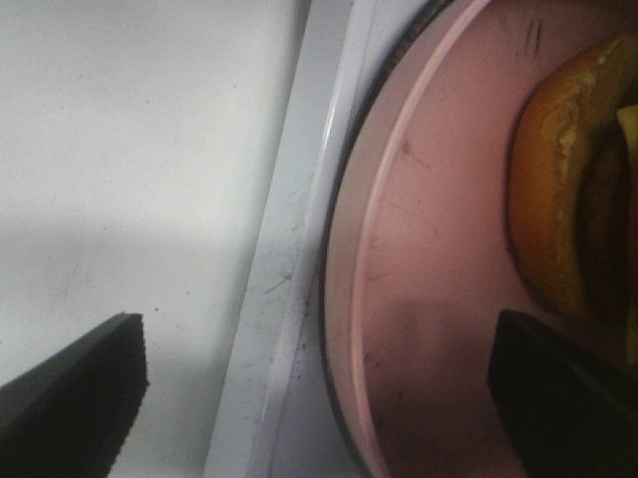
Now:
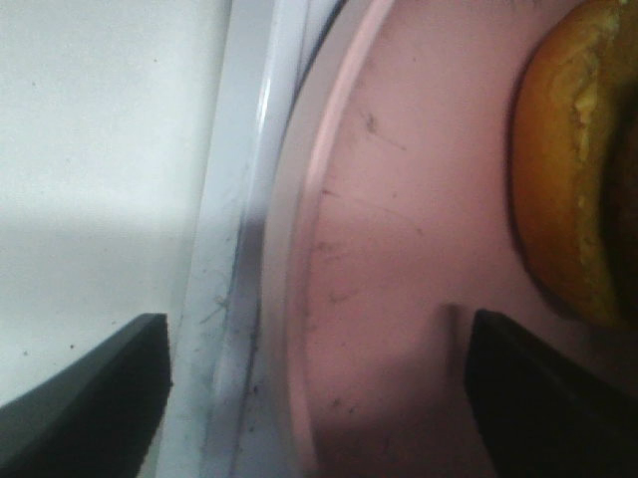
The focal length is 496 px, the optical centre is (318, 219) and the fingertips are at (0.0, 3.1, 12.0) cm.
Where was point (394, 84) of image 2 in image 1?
[424, 117]
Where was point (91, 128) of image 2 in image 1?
[185, 138]
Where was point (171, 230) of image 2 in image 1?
[240, 225]
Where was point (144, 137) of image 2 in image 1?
[223, 147]
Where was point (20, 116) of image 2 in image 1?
[136, 126]
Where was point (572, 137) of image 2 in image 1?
[556, 165]
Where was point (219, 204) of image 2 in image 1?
[286, 203]
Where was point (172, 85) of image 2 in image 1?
[248, 105]
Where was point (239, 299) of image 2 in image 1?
[300, 273]
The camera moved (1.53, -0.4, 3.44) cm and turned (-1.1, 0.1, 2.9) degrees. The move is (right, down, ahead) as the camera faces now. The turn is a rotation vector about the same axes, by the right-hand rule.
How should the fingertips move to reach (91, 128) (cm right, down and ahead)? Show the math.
Same point in image 1: (185, 138)
Lens distortion: small
Corrected for the turn = (185, 138) rotated by (1.1, -0.1, -2.9) degrees = (179, 135)
Shift in x = 179 − 91 = 88 px
Pixels from centre = 179 − 318 = -139 px
Depth = (focal length × move right − pixels from centre × move ahead) ÷ shift = (496 × 1.53 − (-139) × 3.44) ÷ 88 = (758.88 − (-478.16)) ÷ 88 = 1237.04 ÷ 88 = 14.1 cm
Right of the camera = (x − centre x) × depth ÷ focal length = (91 − 318) × 14.1 ÷ 496 = -6.5 cm
Down from the camera = (y − centre y) × depth ÷ focal length = (128 − 219) × 14.1 ÷ 496 = -2.6 cm
From the fingertips = (right, down, depth) − fingertips = (-6.5, -2.6, 14.1) − (0.0, 3.1, 12.0) = (-6.5, -5.7, 2.1) cm
Between the fingers? no
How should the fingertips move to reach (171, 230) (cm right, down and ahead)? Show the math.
Same point in image 1: (240, 225)
Lens distortion: small
Corrected for the turn = (240, 225) rotated by (1.1, -0.1, -2.9) degrees = (239, 219)
Shift in x = 239 − 171 = 68 px
Pixels from centre = 239 − 318 = -79 px
Depth = (focal length × move right − pixels from centre × move ahead) ÷ shift = (496 × 1.53 − (-79) × 3.44) ÷ 68 = (758.88 − (-271.76)) ÷ 68 = 1030.64 ÷ 68 = 15.2 cm
Right of the camera = (x − centre x) × depth ÷ focal length = (171 − 318) × 15.2 ÷ 496 = -4.5 cm
Down from the camera = (y − centre y) × depth ÷ focal length = (230 − 219) × 15.2 ÷ 496 = 0.3 cm
From the fingertips = (right, down, depth) − fingertips = (-4.5, 0.3, 15.2) − (0.0, 3.1, 12.0) = (-4.5, -2.8, 3.2) cm
Between the fingers? no
